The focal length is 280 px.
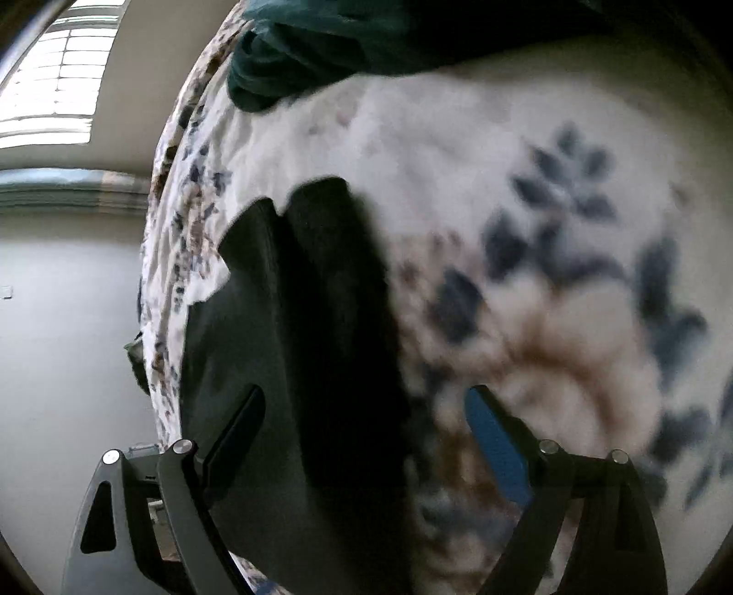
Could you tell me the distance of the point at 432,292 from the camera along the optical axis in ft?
0.391

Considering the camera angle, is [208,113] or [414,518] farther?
[208,113]

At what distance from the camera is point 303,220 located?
0.136m

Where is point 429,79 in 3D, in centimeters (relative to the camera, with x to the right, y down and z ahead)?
(3.4, -12.3, 10.9)

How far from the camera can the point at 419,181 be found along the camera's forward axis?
0.119 m

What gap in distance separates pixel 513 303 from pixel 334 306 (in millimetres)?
78

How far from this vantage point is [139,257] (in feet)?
5.348

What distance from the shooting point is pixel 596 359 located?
0.074 meters

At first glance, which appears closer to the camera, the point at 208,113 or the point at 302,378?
the point at 302,378

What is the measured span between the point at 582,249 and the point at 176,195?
21.14 inches

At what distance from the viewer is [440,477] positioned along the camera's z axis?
119 millimetres

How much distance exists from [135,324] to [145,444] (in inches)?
34.77

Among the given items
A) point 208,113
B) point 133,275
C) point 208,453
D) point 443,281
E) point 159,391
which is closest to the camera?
point 208,453

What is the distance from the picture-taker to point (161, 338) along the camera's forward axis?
435 mm

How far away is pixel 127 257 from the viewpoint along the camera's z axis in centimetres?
154.4

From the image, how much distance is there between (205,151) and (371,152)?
29.3 centimetres

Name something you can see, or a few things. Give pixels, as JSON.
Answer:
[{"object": "window", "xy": [60, 81]}, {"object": "dark teal cloth", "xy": [294, 55]}, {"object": "pale floor", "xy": [68, 320]}]

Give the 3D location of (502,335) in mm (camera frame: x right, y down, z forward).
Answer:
(53, 9, 99)
